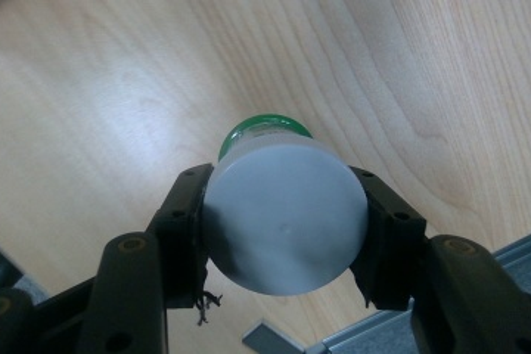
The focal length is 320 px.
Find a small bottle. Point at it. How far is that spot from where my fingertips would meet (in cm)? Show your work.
Where the fingertips would meet: pixel (268, 195), depth ≈ 11.2 cm
Small bottle: pixel (285, 210), depth ≈ 7.6 cm
Ahead = object depth − fingertip depth = 7.6 − 11.2 = -3.6 cm
Right of the fingertips ≈ 0.1 cm
Down from the fingertips ≈ 0.1 cm
Total distance = √(ahead² + right² + down²) = √((-3.6)² + 0.1² + 0.1²) = 3.6 cm
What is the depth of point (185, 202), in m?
0.082
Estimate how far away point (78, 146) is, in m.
0.173
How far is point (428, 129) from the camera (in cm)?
18.0
